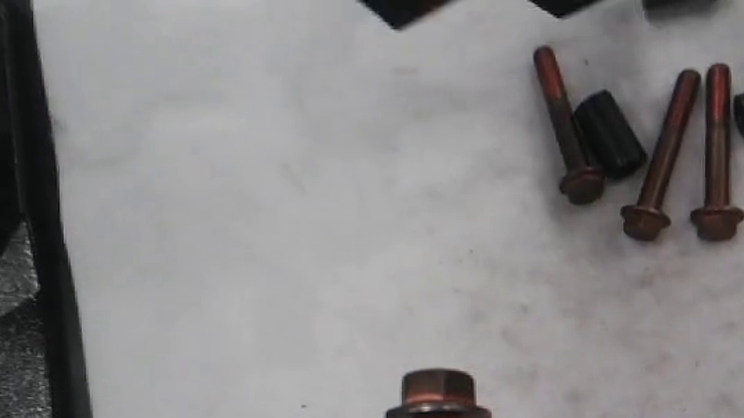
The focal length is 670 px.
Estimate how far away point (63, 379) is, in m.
0.352
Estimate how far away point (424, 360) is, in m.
0.308
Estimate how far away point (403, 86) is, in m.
0.329
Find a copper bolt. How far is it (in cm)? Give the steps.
Location: (715, 220)
Endpoints: (715, 241), (731, 95)
Apparent size = sqrt((731 - 715)^2 + (241 - 95)^2) = 147 px
True size: about 6.3 cm
Distance from the camera = focal length * true size / apparent size = 670 * 6.3 / 147 = 28.7 cm
